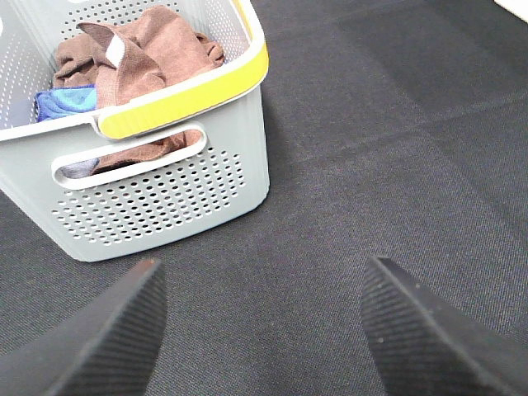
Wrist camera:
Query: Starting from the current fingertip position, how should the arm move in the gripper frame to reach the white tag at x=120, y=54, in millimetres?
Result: Left 162 millimeters, up 39 millimeters, forward 403 millimeters.
